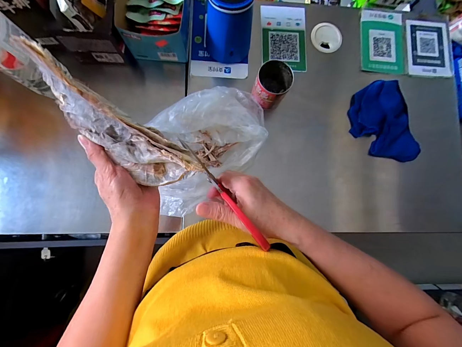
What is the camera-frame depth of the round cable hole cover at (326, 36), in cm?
48.2
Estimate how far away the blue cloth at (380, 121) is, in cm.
46.4
